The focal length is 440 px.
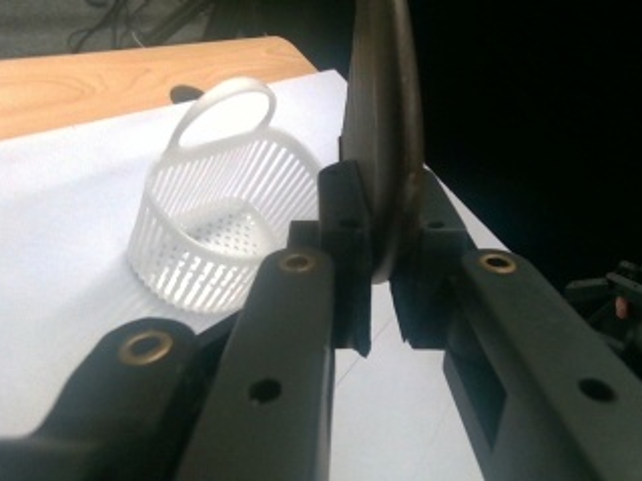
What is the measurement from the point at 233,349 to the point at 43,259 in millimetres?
287

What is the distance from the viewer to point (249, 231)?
391 millimetres

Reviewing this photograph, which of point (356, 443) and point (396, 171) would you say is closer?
point (396, 171)

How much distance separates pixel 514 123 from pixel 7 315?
1025mm

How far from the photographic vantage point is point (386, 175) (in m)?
0.085

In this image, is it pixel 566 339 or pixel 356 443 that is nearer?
pixel 566 339

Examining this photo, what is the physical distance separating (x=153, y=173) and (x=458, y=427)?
0.328 metres

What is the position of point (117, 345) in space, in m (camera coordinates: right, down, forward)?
(-0.029, 0.015, 0.064)

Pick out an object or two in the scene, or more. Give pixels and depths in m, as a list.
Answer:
- brush (380, 129): 0.084 m

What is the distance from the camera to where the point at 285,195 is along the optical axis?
36.9 centimetres

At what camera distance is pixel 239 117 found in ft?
1.592

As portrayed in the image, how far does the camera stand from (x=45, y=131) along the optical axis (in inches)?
14.64

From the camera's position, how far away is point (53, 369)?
262 mm

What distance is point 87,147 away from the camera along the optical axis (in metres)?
0.360

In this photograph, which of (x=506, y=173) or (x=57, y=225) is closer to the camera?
(x=57, y=225)

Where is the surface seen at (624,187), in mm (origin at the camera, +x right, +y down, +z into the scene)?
(691, -121, 949)

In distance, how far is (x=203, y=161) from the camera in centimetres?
30.5

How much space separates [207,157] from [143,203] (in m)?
0.059
